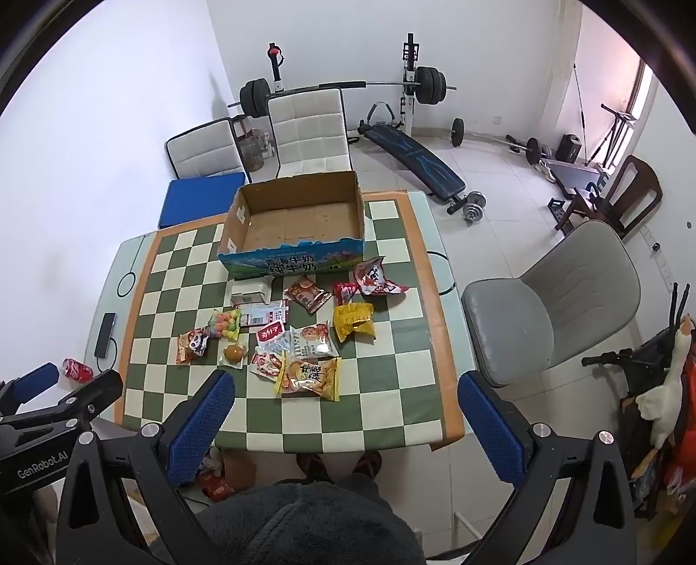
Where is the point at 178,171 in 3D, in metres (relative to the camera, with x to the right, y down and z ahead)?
(-0.774, -0.541, 0.958)

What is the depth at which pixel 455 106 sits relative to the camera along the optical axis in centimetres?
178.7

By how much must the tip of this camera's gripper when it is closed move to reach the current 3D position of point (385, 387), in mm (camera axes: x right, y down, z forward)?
(57, 114, 261)

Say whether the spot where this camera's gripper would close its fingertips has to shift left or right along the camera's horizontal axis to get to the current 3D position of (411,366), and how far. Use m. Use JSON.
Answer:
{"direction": "right", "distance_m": 0.100}

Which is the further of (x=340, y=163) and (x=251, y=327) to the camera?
(x=340, y=163)

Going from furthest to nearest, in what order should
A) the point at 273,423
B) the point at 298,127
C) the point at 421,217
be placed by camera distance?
the point at 298,127, the point at 421,217, the point at 273,423

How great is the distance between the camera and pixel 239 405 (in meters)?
0.383

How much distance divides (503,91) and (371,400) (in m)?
2.606

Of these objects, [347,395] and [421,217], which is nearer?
[347,395]

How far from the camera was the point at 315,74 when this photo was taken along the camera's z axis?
1.483 metres

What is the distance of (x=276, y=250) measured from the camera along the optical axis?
43.7cm

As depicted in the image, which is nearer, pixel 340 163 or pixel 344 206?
pixel 344 206

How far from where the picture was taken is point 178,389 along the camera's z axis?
1.308 feet

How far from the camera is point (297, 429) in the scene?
362 millimetres

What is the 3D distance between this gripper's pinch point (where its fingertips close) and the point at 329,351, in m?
0.290

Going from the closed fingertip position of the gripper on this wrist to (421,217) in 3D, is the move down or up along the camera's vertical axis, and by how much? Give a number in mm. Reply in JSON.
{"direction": "up", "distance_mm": 197}

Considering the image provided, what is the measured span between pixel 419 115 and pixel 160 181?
2.057 meters

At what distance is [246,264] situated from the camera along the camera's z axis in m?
0.464

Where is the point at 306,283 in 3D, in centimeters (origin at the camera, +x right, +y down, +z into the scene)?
(-7.5, -1.0, 48.6)

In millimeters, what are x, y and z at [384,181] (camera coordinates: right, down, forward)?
(255, -742, 1720)

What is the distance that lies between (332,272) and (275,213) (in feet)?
0.743

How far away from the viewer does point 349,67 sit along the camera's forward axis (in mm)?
1440

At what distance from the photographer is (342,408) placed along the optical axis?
376 millimetres

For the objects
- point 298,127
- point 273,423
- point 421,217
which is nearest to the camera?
point 273,423

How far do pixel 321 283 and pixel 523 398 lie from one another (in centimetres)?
96.9

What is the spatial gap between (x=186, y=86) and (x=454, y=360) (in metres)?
1.645

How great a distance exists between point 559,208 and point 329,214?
2.009m
